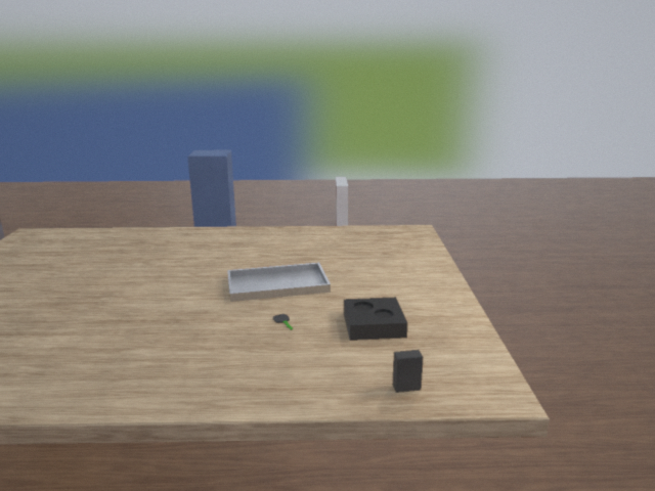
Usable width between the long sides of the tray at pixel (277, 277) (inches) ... 4
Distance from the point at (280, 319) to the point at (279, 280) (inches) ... 6
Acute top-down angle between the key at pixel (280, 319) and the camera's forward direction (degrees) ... 28
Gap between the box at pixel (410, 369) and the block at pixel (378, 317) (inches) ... 5
